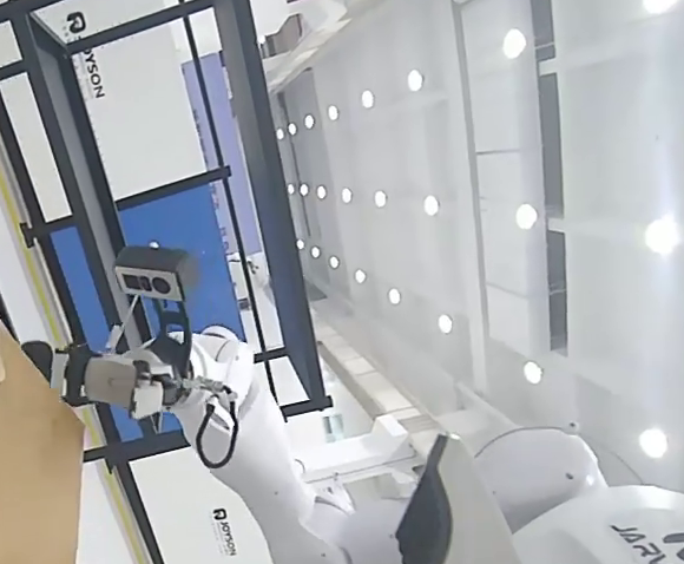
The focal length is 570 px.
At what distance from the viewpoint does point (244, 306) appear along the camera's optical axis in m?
3.330

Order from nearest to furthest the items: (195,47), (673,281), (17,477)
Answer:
(17,477), (195,47), (673,281)

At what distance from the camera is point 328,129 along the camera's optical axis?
6801mm

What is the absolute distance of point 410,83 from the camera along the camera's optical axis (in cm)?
618.0

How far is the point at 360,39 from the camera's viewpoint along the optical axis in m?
6.461

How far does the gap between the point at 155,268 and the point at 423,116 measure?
591.4 centimetres

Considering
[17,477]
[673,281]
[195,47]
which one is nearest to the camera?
[17,477]

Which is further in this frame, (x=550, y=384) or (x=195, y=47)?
(x=550, y=384)

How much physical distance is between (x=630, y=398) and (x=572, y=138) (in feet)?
6.947

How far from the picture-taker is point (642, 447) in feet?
17.339

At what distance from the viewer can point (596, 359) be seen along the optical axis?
5.359 m

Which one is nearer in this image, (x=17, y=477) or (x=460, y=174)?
(x=17, y=477)

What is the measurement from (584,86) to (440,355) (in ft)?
8.283

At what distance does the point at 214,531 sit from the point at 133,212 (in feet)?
6.485

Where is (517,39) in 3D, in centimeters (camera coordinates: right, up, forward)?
(129.4, 184.1, 542.4)

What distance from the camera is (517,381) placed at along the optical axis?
5798 millimetres

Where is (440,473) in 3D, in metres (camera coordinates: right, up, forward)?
(0.020, -0.037, 0.115)

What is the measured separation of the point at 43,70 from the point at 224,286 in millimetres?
2310

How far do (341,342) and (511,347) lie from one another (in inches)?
70.11

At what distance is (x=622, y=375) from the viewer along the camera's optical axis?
17.499 ft

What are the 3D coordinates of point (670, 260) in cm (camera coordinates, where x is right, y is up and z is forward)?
(235.8, 11.5, 507.8)

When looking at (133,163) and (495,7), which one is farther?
(495,7)

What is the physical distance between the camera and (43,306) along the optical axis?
2916 mm
